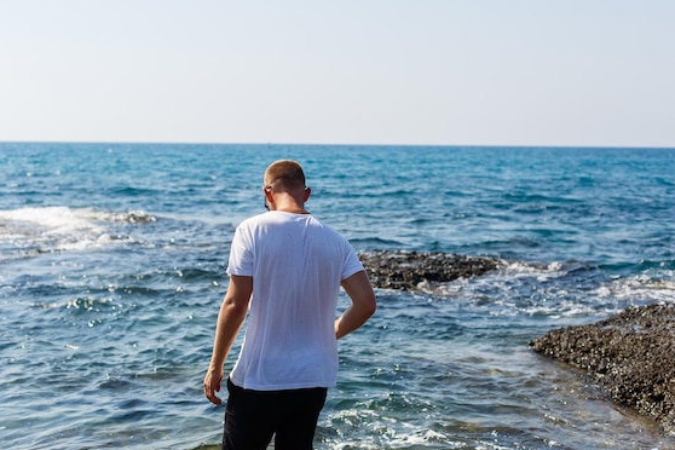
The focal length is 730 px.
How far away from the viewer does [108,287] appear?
15087 millimetres

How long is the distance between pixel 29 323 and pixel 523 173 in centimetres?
6020

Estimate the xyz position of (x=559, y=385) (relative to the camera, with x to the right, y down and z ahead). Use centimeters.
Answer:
(279, 202, 930)

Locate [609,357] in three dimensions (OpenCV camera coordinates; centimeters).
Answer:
(366, 179, 997)

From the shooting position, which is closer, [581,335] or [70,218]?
[581,335]

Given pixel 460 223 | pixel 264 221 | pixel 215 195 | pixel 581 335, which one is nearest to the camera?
pixel 264 221

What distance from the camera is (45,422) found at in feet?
26.1

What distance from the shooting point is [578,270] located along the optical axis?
1797cm

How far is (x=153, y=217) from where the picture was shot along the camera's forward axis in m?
28.2

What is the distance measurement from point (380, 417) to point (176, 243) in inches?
575

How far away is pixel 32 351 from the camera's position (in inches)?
418

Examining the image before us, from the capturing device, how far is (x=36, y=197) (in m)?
36.1

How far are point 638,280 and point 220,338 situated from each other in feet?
48.3

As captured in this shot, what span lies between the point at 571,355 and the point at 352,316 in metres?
6.62

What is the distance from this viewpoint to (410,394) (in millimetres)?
9009

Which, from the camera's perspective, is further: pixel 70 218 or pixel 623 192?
pixel 623 192

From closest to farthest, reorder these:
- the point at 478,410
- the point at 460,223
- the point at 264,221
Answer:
the point at 264,221 → the point at 478,410 → the point at 460,223

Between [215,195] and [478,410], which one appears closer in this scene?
[478,410]

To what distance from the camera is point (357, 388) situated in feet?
30.4

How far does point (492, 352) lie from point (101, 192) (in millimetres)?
33284

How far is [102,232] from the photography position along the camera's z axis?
23.4 metres

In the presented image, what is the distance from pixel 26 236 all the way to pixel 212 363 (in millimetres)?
19583

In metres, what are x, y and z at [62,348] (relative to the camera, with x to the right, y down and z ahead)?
(-4.08, 1.84, 10.81)
